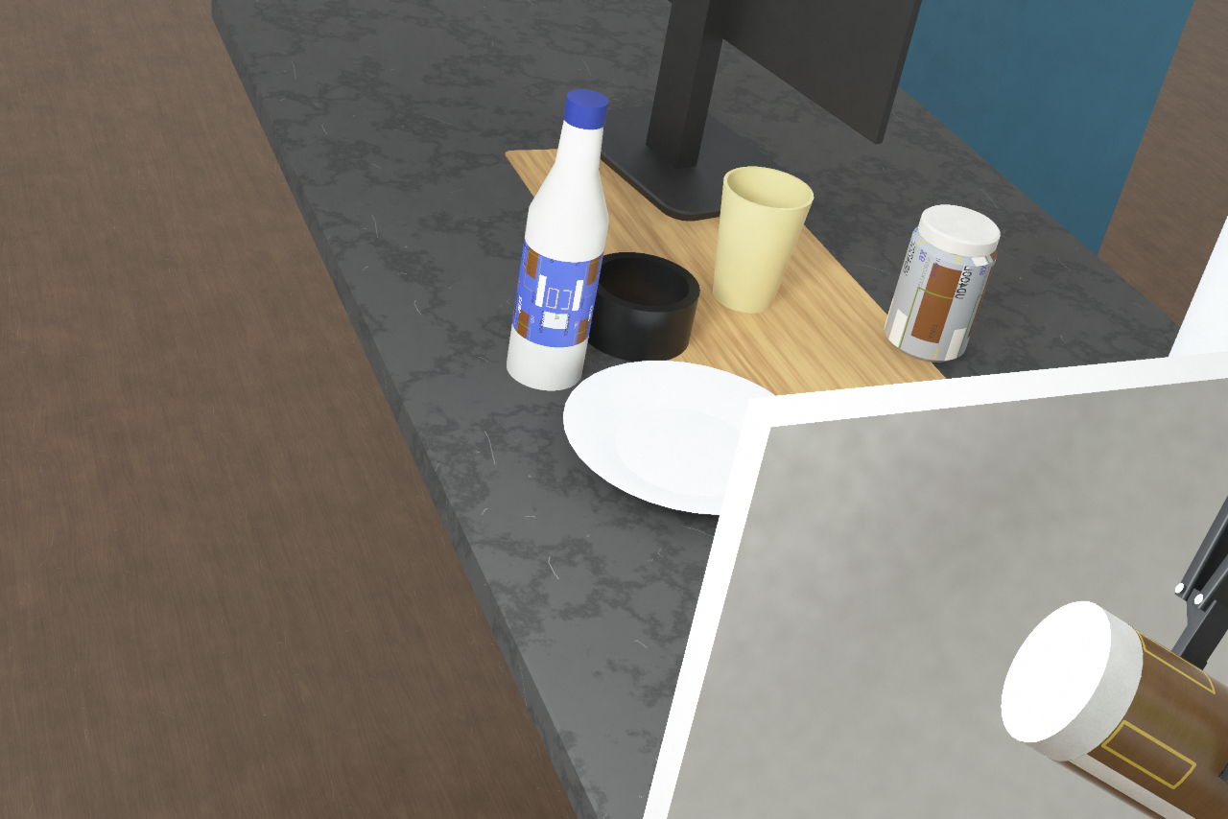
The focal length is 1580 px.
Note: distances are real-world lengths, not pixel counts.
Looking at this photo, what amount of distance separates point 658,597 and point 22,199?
2.169 metres

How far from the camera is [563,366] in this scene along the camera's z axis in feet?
3.975

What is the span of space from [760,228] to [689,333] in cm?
10.7

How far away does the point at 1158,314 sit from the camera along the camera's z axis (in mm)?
1489

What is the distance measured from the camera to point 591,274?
3.850ft

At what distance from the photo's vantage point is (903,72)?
8.343ft

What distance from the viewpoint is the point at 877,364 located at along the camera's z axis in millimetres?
1331

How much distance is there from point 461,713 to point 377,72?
813 millimetres

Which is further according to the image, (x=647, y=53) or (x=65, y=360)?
(x=65, y=360)

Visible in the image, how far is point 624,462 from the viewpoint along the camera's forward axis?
3.781 feet

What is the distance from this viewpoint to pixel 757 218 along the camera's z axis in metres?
1.305

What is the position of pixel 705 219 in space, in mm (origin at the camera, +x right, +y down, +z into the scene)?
(87, -181, 1499)

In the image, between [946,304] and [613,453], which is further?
[946,304]

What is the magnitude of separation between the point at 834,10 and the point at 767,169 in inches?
5.86

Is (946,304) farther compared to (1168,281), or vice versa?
(1168,281)

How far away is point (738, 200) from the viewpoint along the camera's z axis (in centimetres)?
130.6

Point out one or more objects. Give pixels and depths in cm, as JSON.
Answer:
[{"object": "monitor", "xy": [785, 40], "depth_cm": 142.1}]

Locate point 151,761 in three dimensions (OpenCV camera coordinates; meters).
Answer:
(-0.542, 0.413, 1.852)
